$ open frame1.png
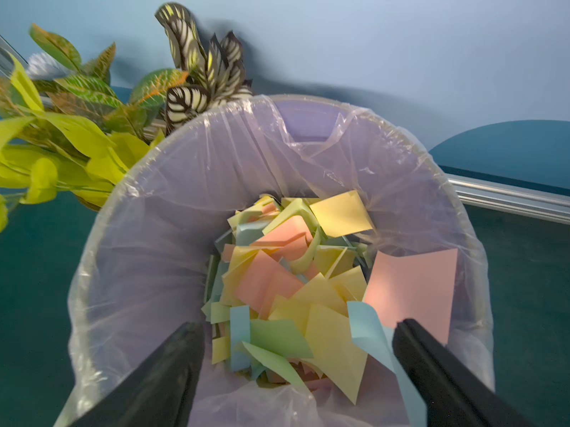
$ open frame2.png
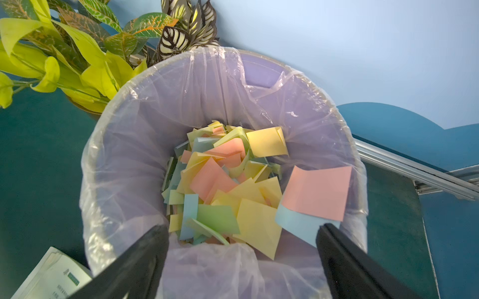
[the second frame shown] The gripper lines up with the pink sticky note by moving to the right.
